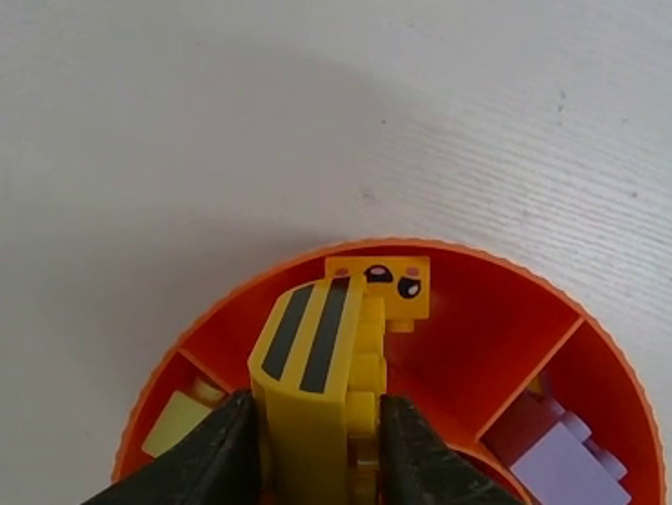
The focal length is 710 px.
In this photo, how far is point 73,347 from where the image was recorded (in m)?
0.263

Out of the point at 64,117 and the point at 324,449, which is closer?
the point at 324,449

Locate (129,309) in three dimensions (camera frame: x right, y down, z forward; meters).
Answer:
(-0.076, 0.022, 0.264)

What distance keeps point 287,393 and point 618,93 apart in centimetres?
20.8

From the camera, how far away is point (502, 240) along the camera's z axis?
274 mm

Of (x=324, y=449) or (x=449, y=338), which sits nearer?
(x=324, y=449)

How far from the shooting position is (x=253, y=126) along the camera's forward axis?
0.265 metres

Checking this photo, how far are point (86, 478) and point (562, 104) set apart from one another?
0.230 m

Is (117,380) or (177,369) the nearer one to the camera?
(177,369)

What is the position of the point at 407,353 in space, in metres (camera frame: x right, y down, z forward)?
(0.025, 0.035, 0.241)

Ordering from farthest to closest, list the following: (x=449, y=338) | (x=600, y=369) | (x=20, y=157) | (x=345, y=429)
(x=20, y=157) → (x=449, y=338) → (x=600, y=369) → (x=345, y=429)

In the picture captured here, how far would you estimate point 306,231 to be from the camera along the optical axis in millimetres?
268

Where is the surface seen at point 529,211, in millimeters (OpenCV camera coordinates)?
(74, -15, 275)

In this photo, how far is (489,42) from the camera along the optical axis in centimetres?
27.1

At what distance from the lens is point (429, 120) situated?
27.1cm

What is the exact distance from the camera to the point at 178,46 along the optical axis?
10.34 inches

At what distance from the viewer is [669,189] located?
279 millimetres

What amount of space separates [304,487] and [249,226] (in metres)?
0.147

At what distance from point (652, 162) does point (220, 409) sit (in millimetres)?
217

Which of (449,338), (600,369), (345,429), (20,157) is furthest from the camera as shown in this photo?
(20,157)

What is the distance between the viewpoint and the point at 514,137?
27.3cm

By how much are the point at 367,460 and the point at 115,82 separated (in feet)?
0.604

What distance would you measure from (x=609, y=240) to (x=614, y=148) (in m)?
0.035
